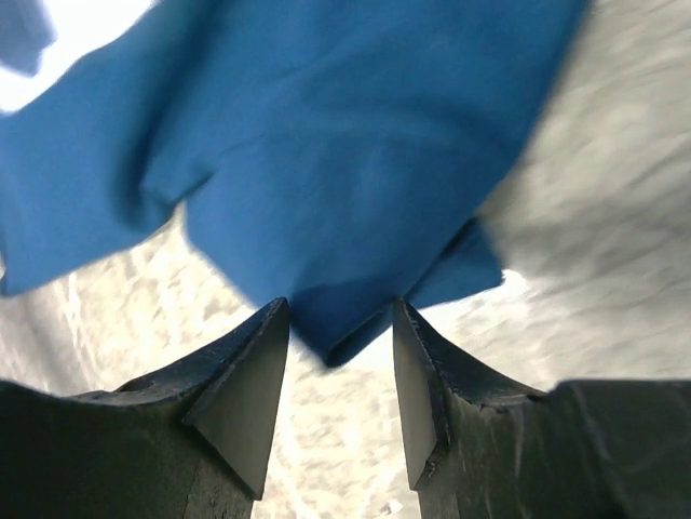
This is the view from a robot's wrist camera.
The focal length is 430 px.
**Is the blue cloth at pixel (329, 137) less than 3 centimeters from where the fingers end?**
nope

